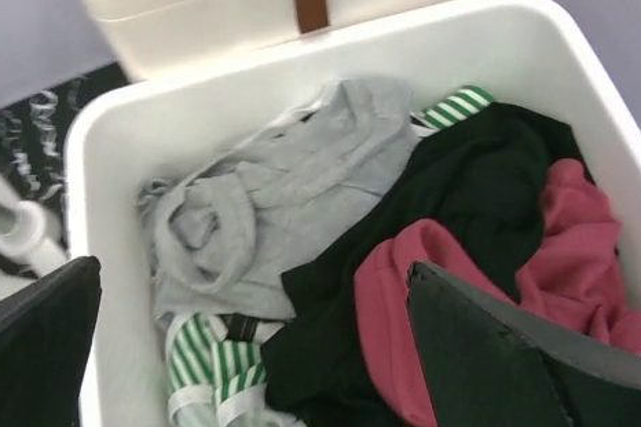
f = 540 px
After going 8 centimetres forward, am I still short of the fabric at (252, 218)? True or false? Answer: True.
